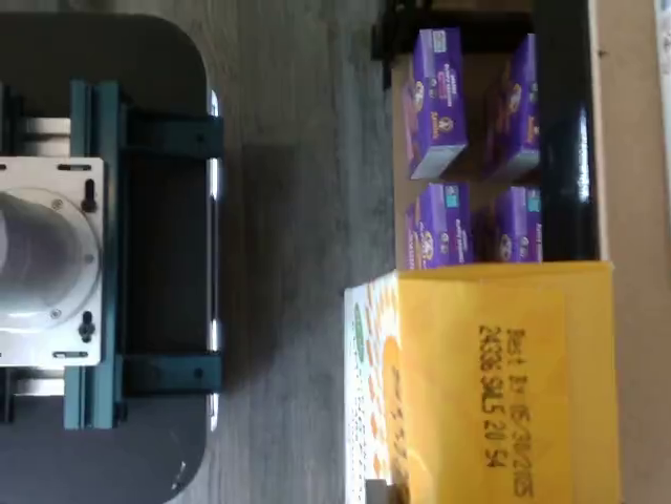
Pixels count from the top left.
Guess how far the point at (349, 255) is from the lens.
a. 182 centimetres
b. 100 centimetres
b
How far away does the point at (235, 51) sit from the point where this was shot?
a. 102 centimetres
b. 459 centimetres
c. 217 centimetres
a
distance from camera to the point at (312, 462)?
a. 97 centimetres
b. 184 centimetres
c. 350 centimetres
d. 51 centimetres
a
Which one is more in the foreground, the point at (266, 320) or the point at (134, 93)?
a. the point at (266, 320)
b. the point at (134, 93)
b
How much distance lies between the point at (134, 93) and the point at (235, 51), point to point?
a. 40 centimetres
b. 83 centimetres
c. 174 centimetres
a
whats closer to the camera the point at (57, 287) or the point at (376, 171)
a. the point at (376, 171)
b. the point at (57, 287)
b
